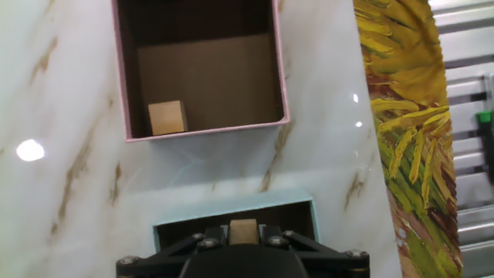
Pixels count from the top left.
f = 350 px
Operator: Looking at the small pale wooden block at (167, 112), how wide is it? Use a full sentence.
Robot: The true width of the small pale wooden block at (167, 112) is 33 millimeters.
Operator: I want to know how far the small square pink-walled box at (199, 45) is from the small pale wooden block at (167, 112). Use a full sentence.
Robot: Taking depth into account, the small square pink-walled box at (199, 45) and the small pale wooden block at (167, 112) are 83 millimeters apart.
